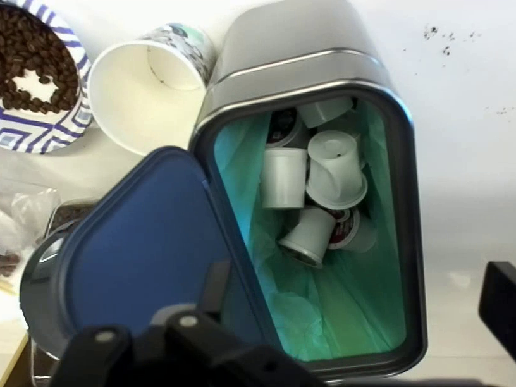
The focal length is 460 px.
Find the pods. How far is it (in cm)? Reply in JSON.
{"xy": [335, 167], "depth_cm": 34.3}
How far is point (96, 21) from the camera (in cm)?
40.9
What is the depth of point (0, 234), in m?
0.507
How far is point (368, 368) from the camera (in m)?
0.366
